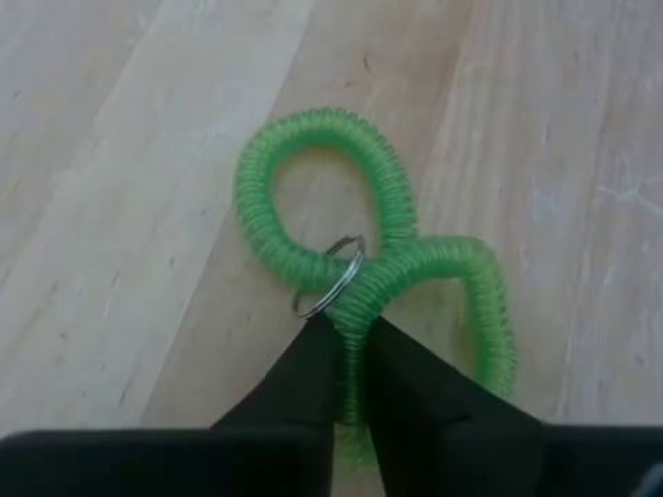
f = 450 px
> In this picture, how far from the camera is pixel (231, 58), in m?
0.107 metres
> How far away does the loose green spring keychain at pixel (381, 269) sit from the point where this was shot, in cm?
9.5 centimetres
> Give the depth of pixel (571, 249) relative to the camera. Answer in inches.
4.1 inches
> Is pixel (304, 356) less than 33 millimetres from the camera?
nope
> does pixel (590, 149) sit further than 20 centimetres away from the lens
nope
